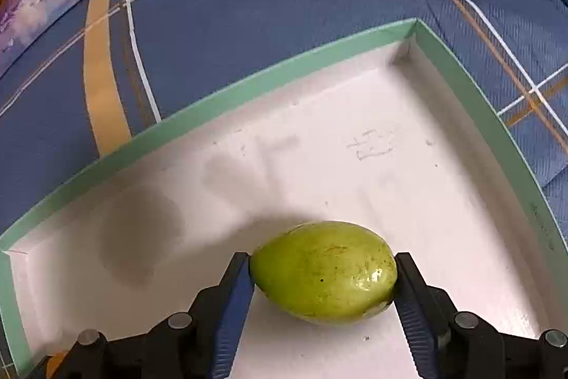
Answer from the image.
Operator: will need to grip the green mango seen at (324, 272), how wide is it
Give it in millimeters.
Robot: 34
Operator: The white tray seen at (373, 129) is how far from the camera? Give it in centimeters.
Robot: 14.9
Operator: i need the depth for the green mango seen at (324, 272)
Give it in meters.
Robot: 0.096
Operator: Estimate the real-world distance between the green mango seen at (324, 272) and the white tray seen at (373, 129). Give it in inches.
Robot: 3.1
